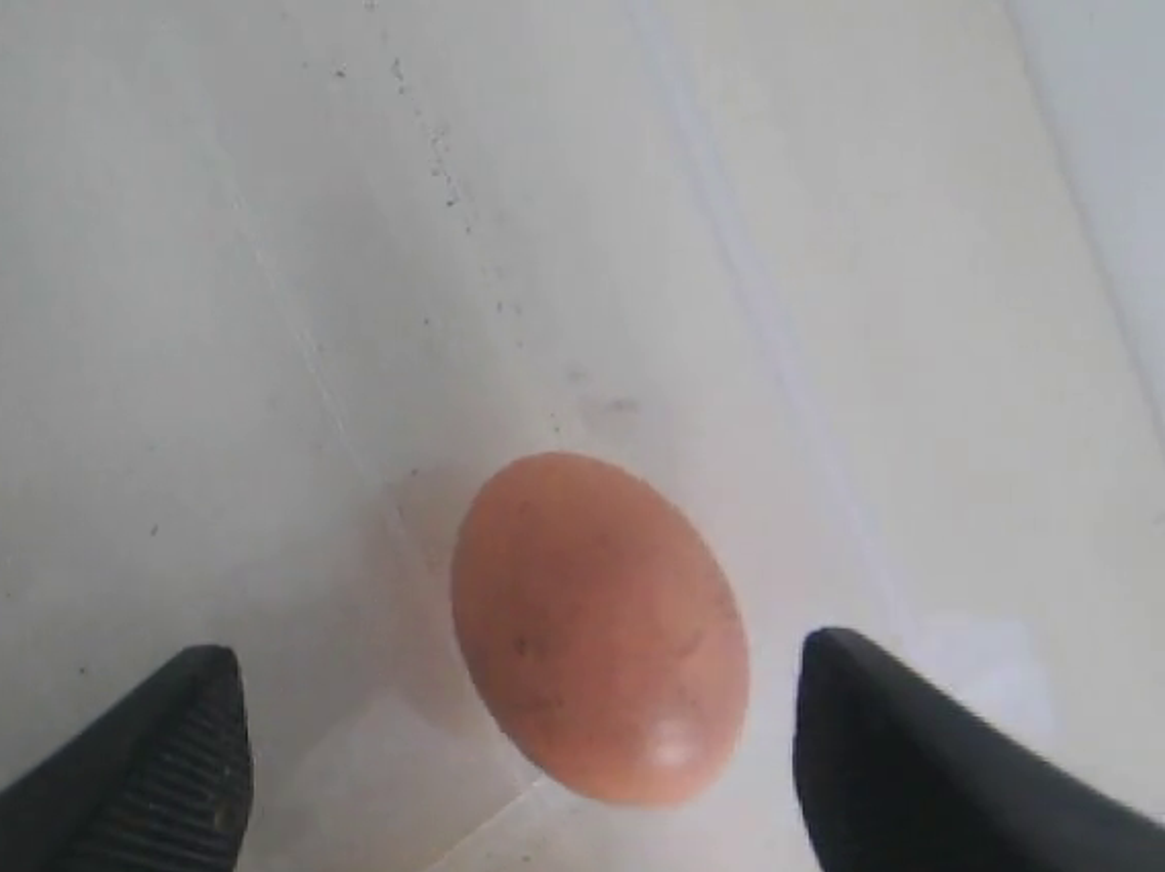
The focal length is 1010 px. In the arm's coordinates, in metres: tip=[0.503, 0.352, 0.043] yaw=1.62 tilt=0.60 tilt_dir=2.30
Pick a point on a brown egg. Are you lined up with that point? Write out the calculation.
Brown egg: pixel (598, 625)
Going straight down, the gripper lands at: (333, 623)
Error right in the picture ~ 0.024 m
Error up in the picture ~ 0.007 m
Picture right, in the arm's axes = (cos(yaw), sin(yaw)) = (cos(1.62), sin(1.62)) = (-0.049, 0.999)
Picture up, in the arm's axes = (-sin(yaw), cos(yaw)) = (-0.999, -0.049)
Move = error right * picture right + error up * picture up = 0.024 * (-0.049, 0.999) + 0.007 * (-0.999, -0.049) = (-0.008, 0.024) m
Target = tip + move = (0.503, 0.352) + (-0.008, 0.024) = (0.495, 0.376) m
Length of the move = sqrt((-0.008)**2 + 0.024**2) = 0.025 m
Lined up (within 0.02 m)? 0.025 >= 0.02, so no
